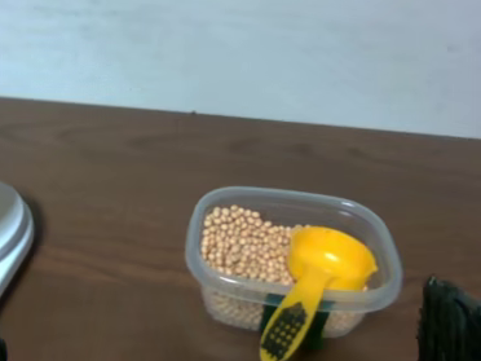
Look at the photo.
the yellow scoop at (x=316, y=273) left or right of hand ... right
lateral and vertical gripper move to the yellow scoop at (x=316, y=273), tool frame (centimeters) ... 8.4 to the right, then 10.6 down
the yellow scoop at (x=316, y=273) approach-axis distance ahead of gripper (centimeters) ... 17.1
